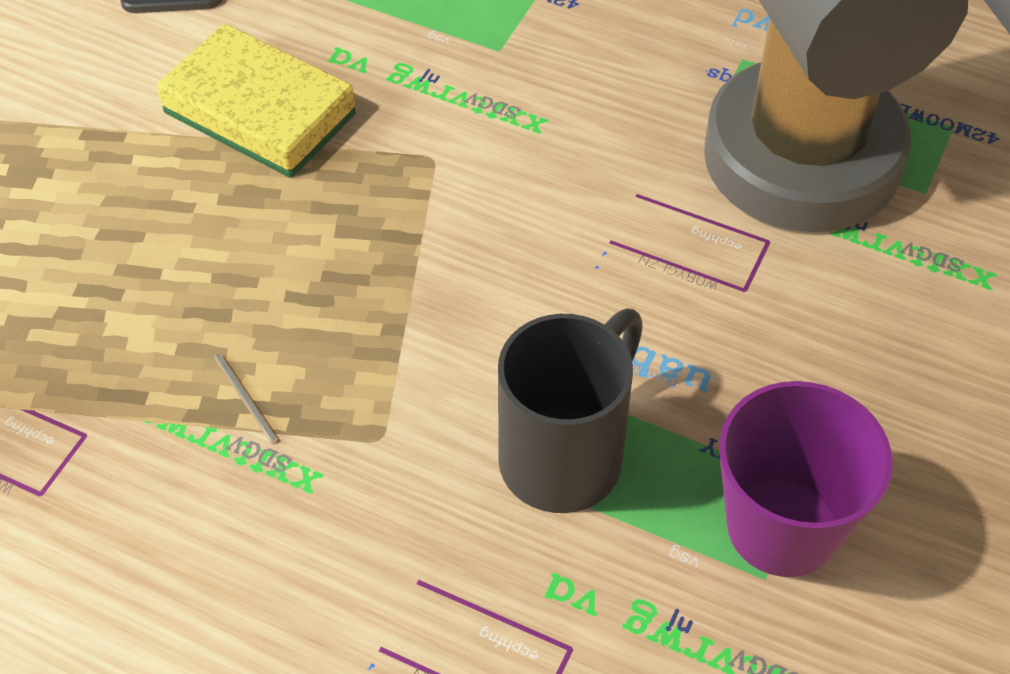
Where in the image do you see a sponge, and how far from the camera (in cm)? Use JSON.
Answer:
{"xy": [257, 99], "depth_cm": 96.0}

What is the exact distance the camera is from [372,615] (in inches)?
30.70

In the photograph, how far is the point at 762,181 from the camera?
0.91m

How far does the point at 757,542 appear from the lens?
30.06 inches

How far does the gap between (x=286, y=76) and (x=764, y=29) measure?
0.33m

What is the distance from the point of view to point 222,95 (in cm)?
96.2

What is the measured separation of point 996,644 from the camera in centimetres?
77.0

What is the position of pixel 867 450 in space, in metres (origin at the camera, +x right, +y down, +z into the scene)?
(0.184, 0.058, 0.767)

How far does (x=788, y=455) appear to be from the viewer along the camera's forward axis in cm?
80.8

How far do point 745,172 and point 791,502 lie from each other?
214 mm

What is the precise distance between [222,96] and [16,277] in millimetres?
172

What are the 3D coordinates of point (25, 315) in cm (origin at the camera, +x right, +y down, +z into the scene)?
(-28.4, -1.3, 89.3)

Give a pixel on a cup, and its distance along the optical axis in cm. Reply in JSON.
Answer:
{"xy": [799, 474], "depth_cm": 81.6}

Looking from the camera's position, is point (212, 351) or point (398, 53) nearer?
point (212, 351)

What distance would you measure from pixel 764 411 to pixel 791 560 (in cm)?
7.7

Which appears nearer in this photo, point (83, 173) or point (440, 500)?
point (440, 500)

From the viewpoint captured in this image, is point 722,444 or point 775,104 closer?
point 722,444

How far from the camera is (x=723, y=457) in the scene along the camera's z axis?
2.449ft

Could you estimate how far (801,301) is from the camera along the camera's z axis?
89.9 cm
